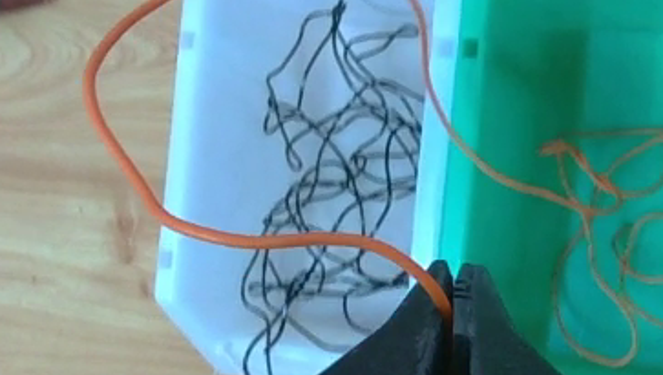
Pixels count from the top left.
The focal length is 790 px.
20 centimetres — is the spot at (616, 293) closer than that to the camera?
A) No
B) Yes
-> A
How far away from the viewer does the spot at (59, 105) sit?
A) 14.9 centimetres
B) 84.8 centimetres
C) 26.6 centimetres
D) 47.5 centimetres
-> D
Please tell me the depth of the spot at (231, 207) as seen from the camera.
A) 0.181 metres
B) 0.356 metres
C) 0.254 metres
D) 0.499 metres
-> B
